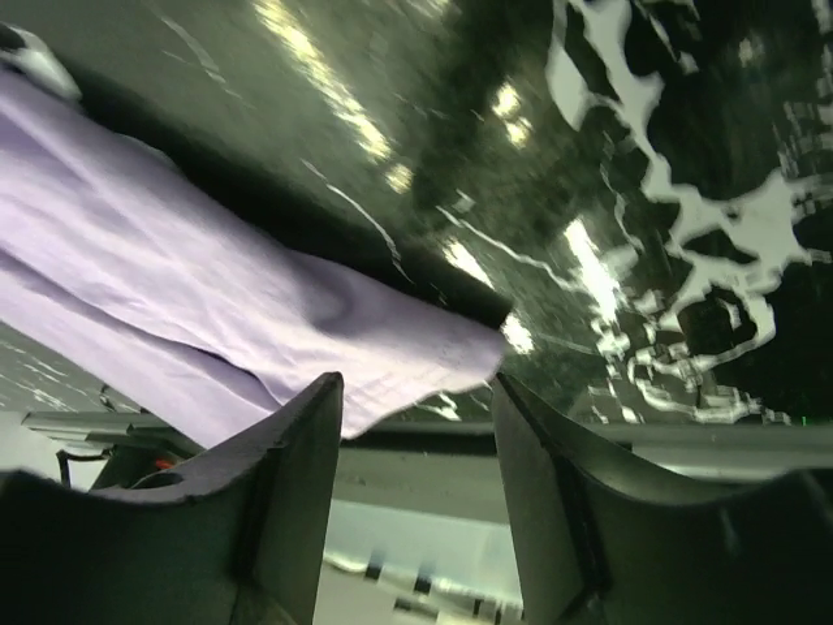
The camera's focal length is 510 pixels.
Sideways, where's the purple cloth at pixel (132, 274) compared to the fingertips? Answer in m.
left: 0.105 m

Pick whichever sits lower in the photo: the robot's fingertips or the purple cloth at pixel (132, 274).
the robot's fingertips

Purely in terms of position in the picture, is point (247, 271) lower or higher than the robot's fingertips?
higher

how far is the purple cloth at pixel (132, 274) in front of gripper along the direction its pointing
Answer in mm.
about 52 mm

